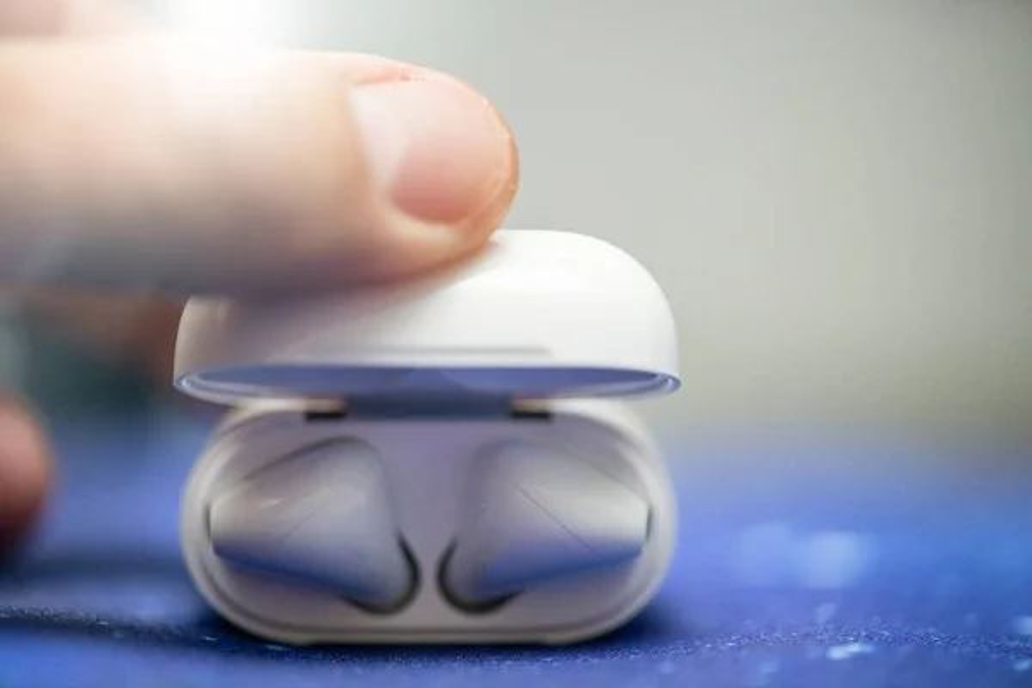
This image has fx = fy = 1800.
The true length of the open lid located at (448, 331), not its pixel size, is 42 mm.
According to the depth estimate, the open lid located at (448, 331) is 151 mm from the camera.
